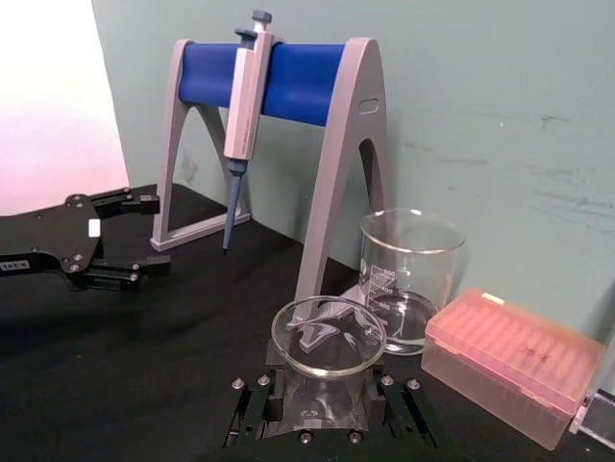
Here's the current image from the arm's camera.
> Can you see whether the surface at (30, 30) or the surface at (280, 447) is farther from the camera?
The surface at (30, 30).
> Can you see whether the surface at (552, 91) or the surface at (511, 217) is farther from the camera?
The surface at (511, 217).
> Distance of the surface at (486, 40) from the lens?
12.4 in.
> Say the depth of the surface at (508, 82).
12.3 in.
> Length of the straight line joining the surface at (552, 91) and the surface at (99, 400)?
17.4 in.
